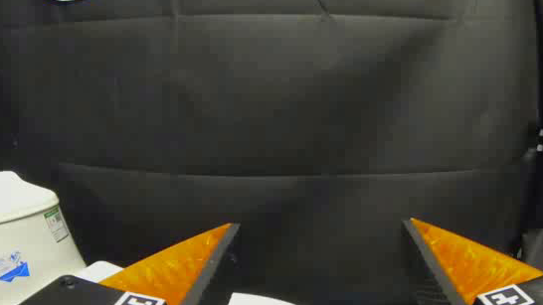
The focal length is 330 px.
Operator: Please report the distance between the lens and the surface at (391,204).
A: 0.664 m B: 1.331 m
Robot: A
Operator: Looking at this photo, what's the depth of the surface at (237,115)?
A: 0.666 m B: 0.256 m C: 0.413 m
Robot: A
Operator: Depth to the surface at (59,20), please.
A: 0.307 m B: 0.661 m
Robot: B
